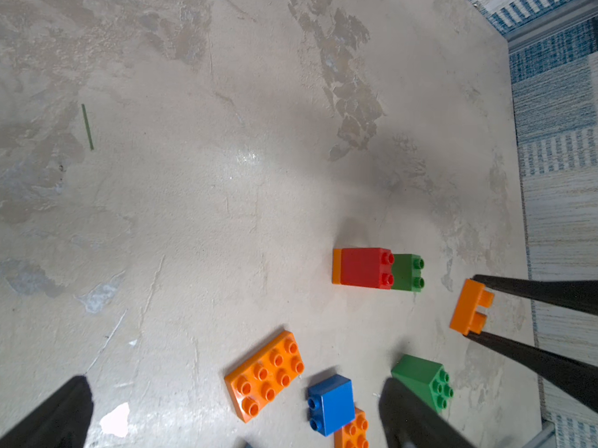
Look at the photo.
<question>Depth of the point at (133,44) from the viewer? (in metres) Just the number.</question>
<answer>0.182</answer>
<question>Find out if the point at (448,294) is farther than 0.58 metres from the camera
(yes/no)</question>
<answer>no</answer>
<question>Please identify which of the point at (581,143) and the point at (28,82) is nearest the camera.</question>
<answer>point at (28,82)</answer>
<question>Work out how far the point at (202,39) is from the camera's viewpoint. (in metres) Just the number.</question>
<answer>0.219</answer>
<question>Any idea how far the point at (28,82) is from the point at (133,44)? (in metres) Just the number.</question>
<answer>0.070</answer>
<question>Find the depth of the point at (31,218). (in metres) Just the number.</question>
<answer>0.134</answer>
